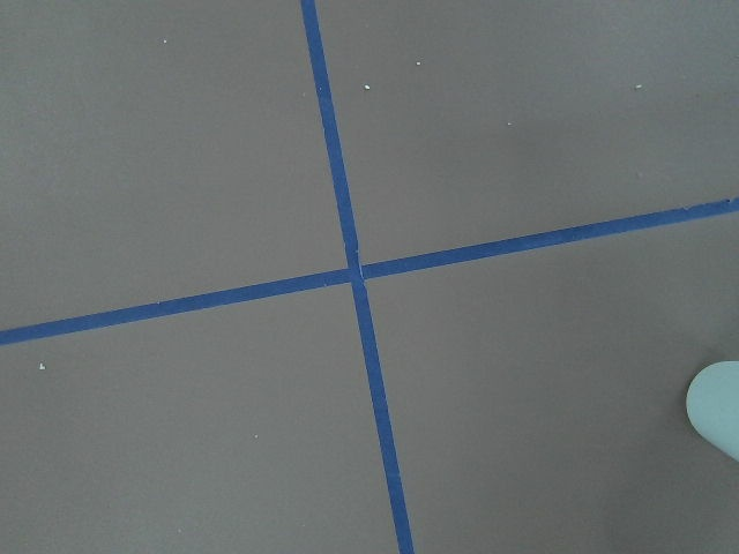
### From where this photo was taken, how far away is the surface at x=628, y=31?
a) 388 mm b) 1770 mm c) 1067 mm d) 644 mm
a

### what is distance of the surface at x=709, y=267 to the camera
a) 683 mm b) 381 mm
b

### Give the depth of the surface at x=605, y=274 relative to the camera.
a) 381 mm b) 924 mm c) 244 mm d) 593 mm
a

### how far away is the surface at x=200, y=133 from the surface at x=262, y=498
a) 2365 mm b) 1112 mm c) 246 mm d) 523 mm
c

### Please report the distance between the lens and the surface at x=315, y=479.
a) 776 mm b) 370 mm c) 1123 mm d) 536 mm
b

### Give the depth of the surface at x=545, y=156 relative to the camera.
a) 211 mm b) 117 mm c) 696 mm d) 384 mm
d

